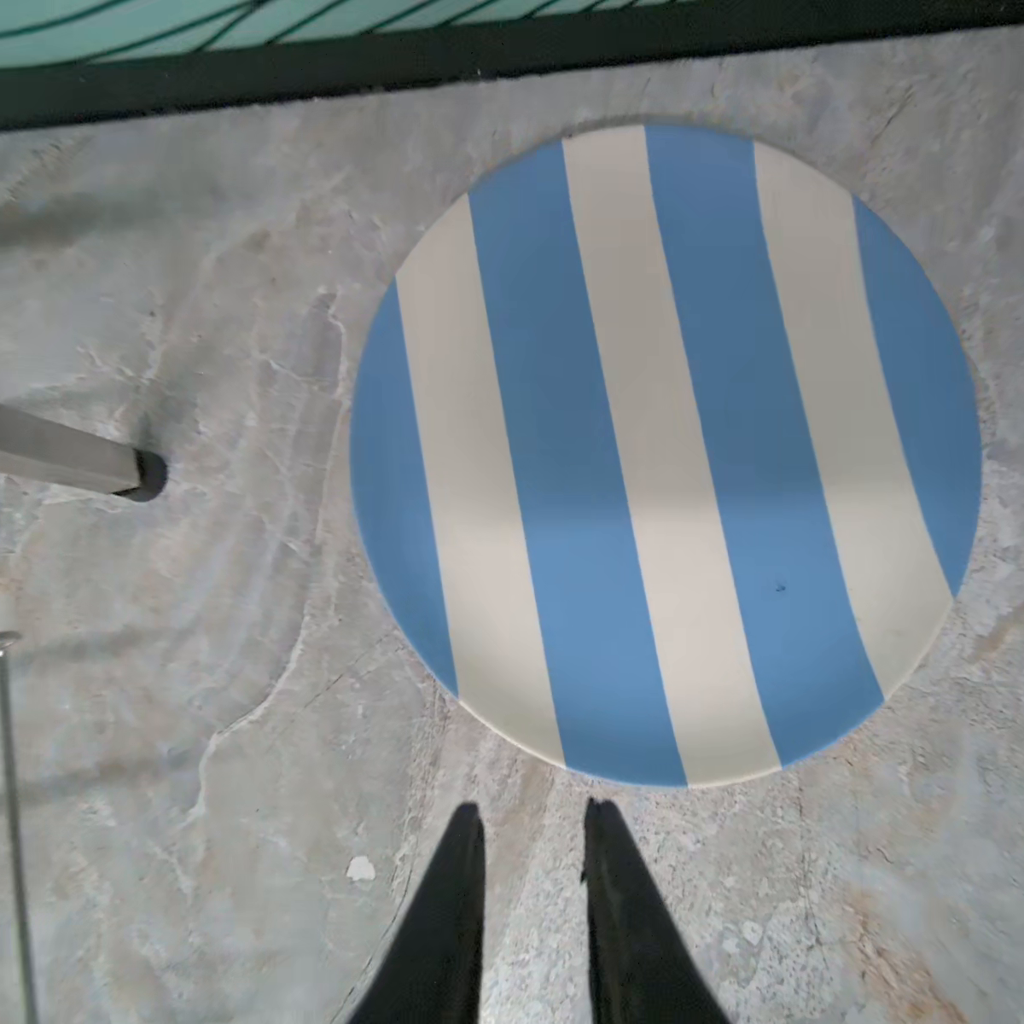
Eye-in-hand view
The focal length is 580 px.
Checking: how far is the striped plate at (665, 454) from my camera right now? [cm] 19.6
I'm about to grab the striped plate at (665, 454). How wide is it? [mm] 203
